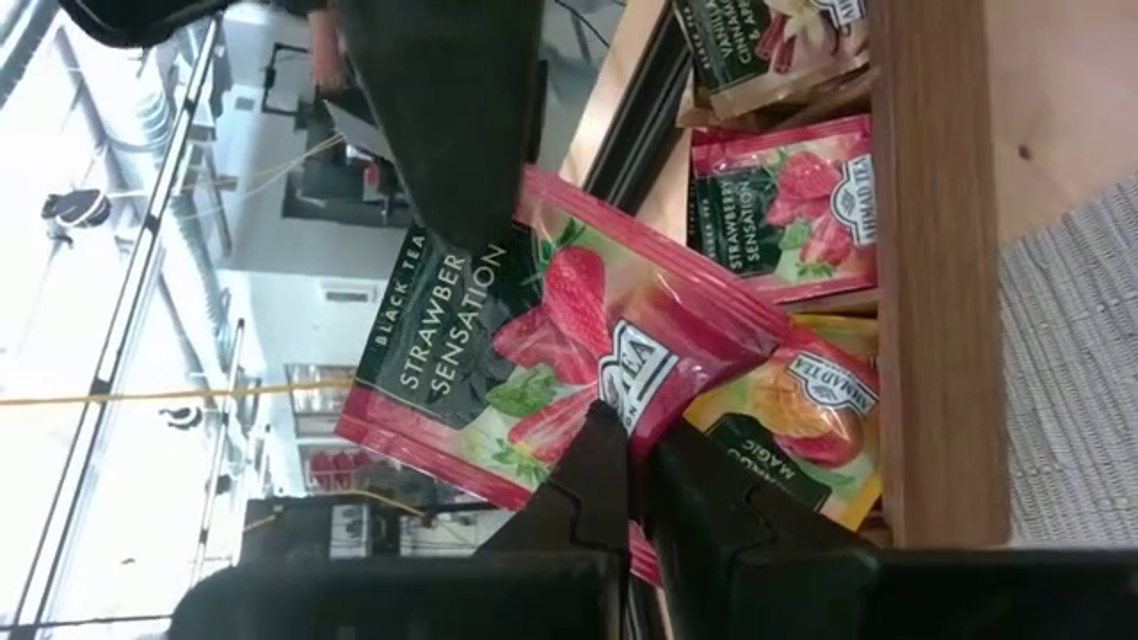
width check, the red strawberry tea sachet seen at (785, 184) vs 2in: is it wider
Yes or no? Yes
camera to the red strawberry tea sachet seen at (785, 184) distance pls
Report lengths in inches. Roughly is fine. 9
